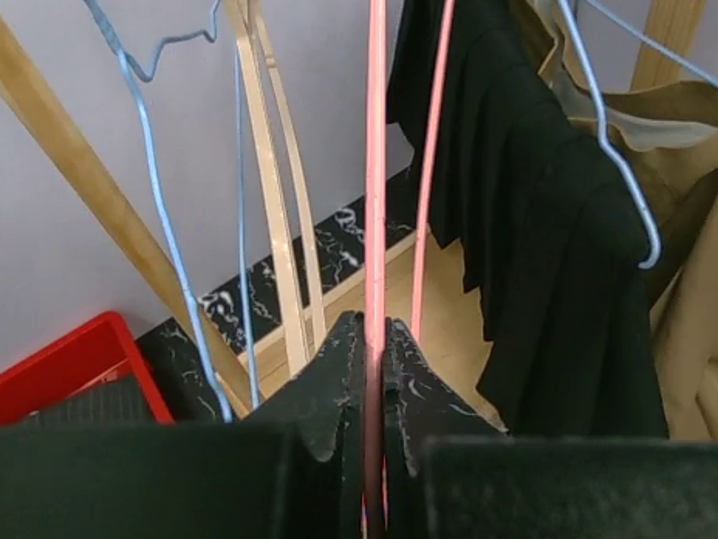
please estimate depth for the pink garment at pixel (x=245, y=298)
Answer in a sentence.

I can't tell, because I don't see any pink garment.

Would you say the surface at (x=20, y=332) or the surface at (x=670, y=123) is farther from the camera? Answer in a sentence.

Looking at the surface at (x=20, y=332) and the surface at (x=670, y=123), the one further back is the surface at (x=20, y=332).

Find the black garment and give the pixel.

(x=540, y=233)

